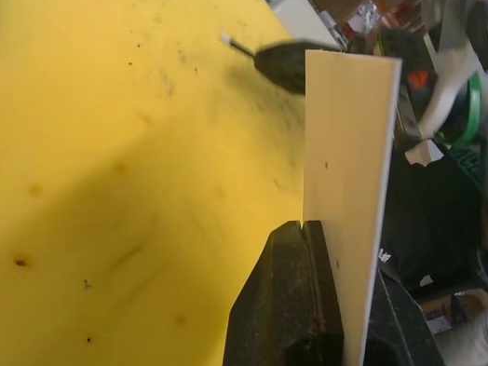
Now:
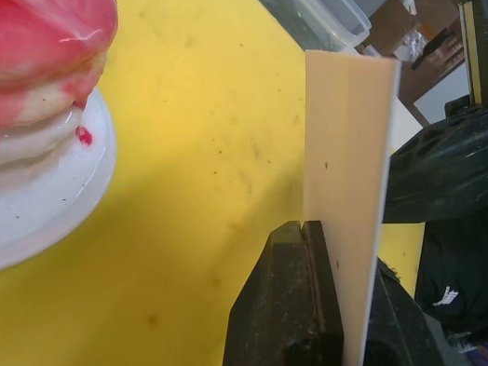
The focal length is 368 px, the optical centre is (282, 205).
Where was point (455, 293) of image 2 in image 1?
[388, 256]
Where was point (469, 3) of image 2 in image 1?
moved
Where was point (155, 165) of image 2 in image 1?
[54, 37]
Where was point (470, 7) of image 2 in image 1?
moved
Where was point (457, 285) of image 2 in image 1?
[390, 248]
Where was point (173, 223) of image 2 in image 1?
[72, 101]
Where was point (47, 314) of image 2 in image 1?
out of view
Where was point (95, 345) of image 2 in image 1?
out of view
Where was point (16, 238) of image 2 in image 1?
out of view
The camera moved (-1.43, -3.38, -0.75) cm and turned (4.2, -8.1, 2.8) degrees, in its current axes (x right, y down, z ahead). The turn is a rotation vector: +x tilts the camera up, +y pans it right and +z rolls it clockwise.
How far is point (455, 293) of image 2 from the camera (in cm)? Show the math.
Match in image 1: (388, 256)
Lens distortion: small
With the camera's turn undone = (388, 256) rotated by (-4.2, 8.1, -2.8) degrees = (452, 280)
Shift in y = 280 − 293 = -13 px
Pixels from centre = 280 − 205 = 75 px
Depth = (focal length × move down − pixels from centre × move ahead) / shift = (368 × (-3.38) − 75 × (-0.75)) / (-13) = (-1243.84 − (-56.25)) / (-13) = -1187.59 / (-13) = 91.4 cm
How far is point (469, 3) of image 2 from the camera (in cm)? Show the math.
Match in image 1: it moved, so can't triangulate
Estimated depth ≈ 13.8 cm
